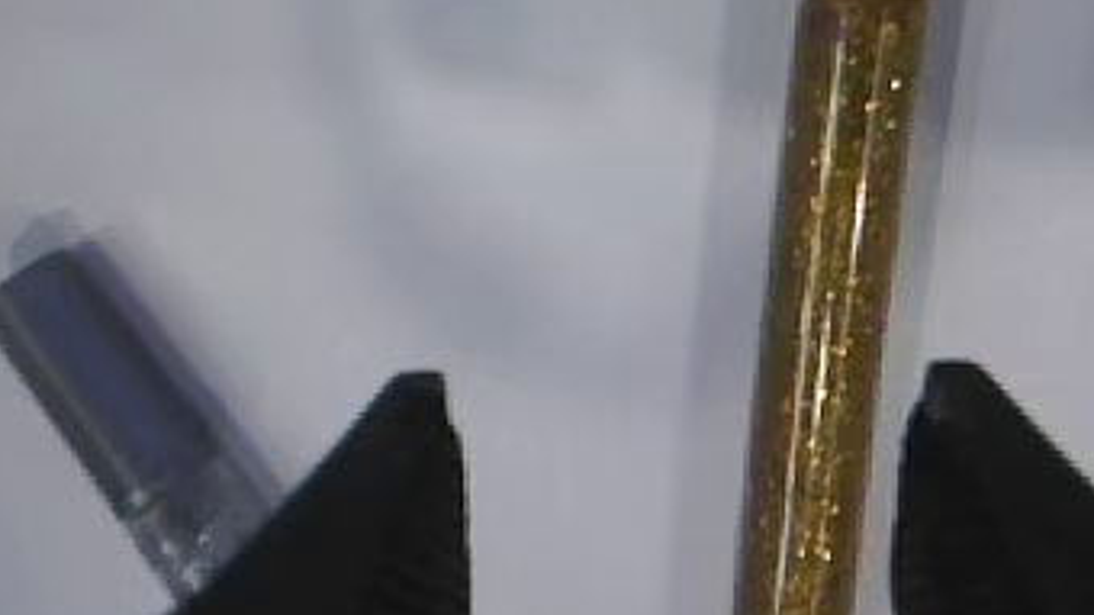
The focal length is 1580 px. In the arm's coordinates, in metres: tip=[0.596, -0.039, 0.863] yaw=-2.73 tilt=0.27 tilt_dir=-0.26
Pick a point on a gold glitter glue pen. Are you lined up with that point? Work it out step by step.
Gold glitter glue pen: pixel (834, 252)
Where the gripper would land: (774, 184)
Offset right in the picture ≈ 0.007 m
Offset up in the picture ≈ -0.007 m
Picture right, in the arm's axes = (cos(yaw), sin(yaw)) = (cos(-2.73), sin(-2.73)) = (-0.916, -0.400)
Picture up, in the arm's axes = (-sin(yaw), cos(yaw)) = (0.400, -0.916)
Move = offset right × picture right + offset up × picture up = 0.007 × (-0.916, -0.400) + (-0.007) × (0.400, -0.916) = (-0.009, 0.004) m
Target = tip + move = (0.596, -0.039) + (-0.009, 0.004) = (0.587, -0.035) m
Length of the move = √((-0.009)² + 0.004²) = 0.010 m
Lined up (within 0.02 m)? 0.010 < 0.02, so yes
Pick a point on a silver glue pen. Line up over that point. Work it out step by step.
Silver glue pen: pixel (136, 416)
Where the gripper would land: (774, 184)
Offset right in the picture ≈ -0.078 m
Offset up in the picture ≈ -0.034 m
Picture right, in the arm's axes = (cos(yaw), sin(yaw)) = (cos(-2.73), sin(-2.73)) = (-0.916, -0.400)
Picture up, in the arm's axes = (-sin(yaw), cos(yaw)) = (0.400, -0.916)
Move = offset right × picture right + offset up × picture up = -0.078 × (-0.916, -0.400) + (-0.034) × (0.400, -0.916) = (0.058, 0.062) m
Target = tip + move = (0.596, -0.039) + (0.058, 0.062) = (0.654, 0.023) m
Length of the move = √(0.058² + 0.062²) = 0.085 m
Lined up to begin with (within 0.02 m)? 0.085 ≥ 0.02, so no
